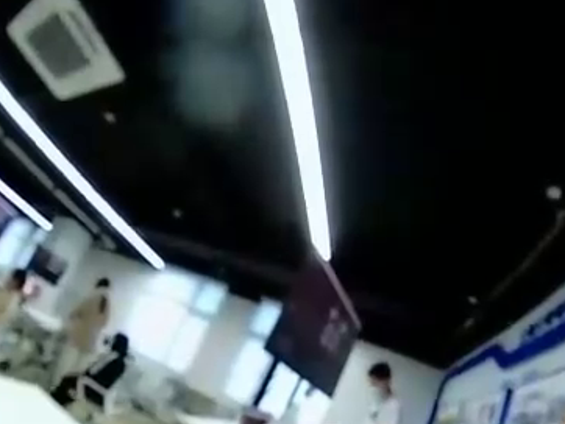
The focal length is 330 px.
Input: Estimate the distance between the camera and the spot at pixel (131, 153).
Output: around 333cm
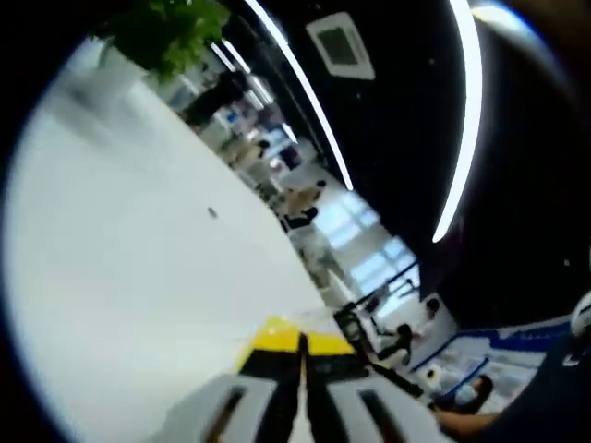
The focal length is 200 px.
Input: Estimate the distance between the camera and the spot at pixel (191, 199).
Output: around 39cm
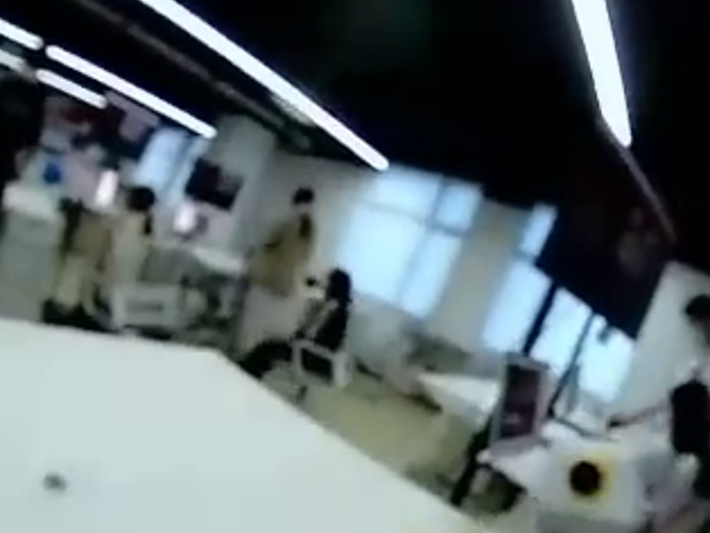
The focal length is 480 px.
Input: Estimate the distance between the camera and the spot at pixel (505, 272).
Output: around 450cm
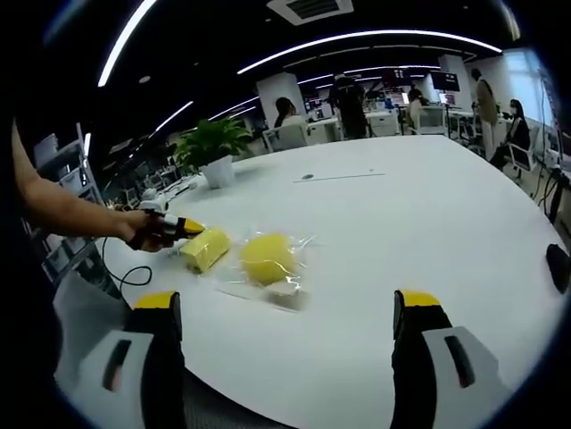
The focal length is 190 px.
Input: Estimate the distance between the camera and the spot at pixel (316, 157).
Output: around 84cm
